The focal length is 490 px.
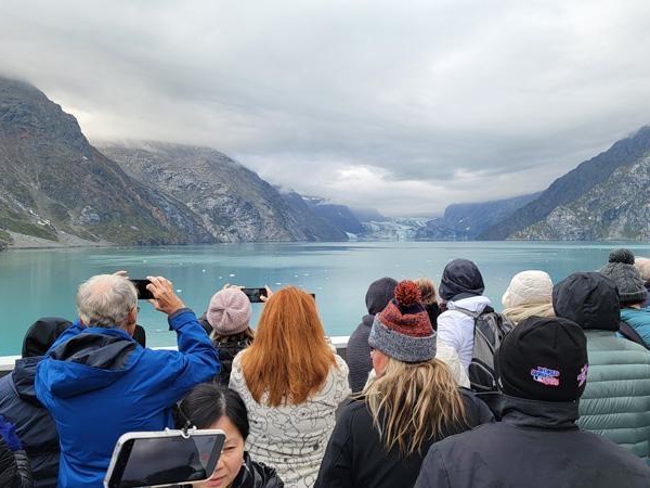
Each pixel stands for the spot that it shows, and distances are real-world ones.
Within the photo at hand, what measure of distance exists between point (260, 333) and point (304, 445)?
0.58 metres

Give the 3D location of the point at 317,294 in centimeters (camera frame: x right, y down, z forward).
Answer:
(-39, 322, 3140)

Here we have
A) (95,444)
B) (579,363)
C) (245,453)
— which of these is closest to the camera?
(579,363)

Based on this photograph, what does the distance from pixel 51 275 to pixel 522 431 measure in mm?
52577

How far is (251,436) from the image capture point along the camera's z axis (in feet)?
7.92

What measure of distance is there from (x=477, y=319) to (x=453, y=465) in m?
2.03

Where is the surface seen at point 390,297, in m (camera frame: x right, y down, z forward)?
(0.50, 0.40, 3.66)

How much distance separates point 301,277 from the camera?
42516 mm

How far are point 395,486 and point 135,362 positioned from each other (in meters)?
1.22

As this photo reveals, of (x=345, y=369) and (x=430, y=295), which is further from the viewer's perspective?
(x=430, y=295)

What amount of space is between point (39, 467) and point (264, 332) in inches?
52.5

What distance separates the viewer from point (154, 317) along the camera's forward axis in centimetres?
2396

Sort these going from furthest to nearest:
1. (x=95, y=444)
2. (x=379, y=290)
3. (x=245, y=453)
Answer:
1. (x=379, y=290)
2. (x=95, y=444)
3. (x=245, y=453)

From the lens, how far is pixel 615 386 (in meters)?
2.18

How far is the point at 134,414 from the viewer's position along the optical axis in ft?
7.36

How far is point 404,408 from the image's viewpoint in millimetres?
1785

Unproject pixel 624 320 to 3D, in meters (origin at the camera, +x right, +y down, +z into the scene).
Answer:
(1.70, 0.43, 2.65)

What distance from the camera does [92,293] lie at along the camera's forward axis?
7.99 ft

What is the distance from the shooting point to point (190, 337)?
8.54 feet

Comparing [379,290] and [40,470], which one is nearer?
[40,470]

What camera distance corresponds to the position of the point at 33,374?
2.51 metres

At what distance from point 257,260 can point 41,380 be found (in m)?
65.2

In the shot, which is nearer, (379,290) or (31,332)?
(31,332)
